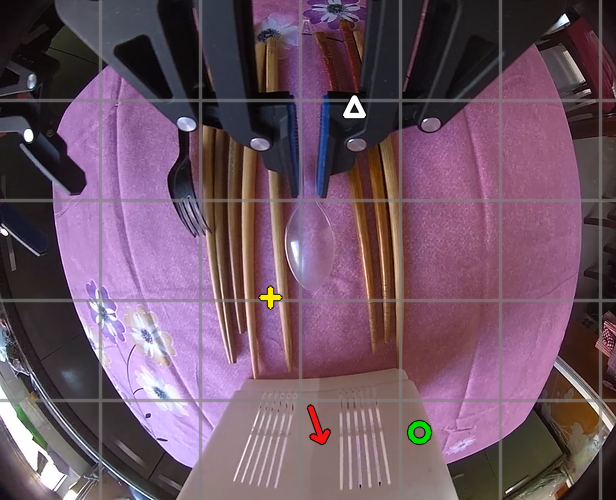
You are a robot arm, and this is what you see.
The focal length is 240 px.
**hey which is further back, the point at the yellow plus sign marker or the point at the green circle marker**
The point at the yellow plus sign marker.

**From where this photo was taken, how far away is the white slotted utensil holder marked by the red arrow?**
9.6 centimeters.

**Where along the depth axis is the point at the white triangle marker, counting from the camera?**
6.6 centimeters.

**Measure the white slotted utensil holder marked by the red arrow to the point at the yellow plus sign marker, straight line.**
9.6 centimeters.

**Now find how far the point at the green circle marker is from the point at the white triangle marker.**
15.4 centimeters.

